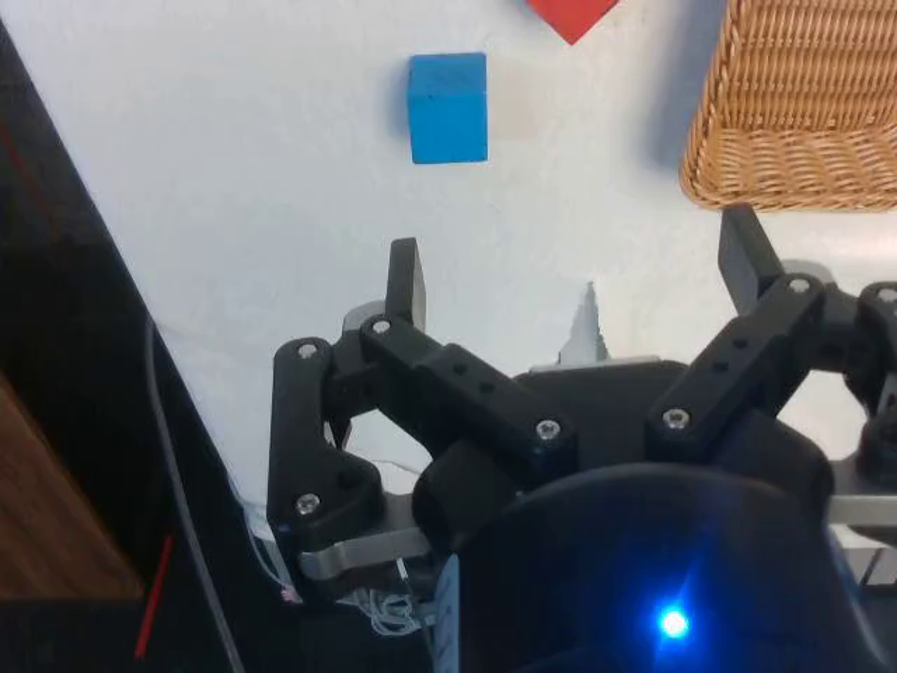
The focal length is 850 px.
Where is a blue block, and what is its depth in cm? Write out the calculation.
Pixel: (446, 83)
Endpoints: (447, 55), (447, 161)
Size in the image = 161 - 55 = 106 px
Actual size ≈ 6.6 cm
Distance from the camera = focal length * actual size / size in the image = 850 * 6.6 / 106 = 52.9 cm
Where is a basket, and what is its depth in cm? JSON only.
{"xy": [795, 122], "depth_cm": 56.4}
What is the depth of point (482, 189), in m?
0.626
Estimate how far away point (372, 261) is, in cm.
67.8
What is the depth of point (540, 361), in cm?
75.4
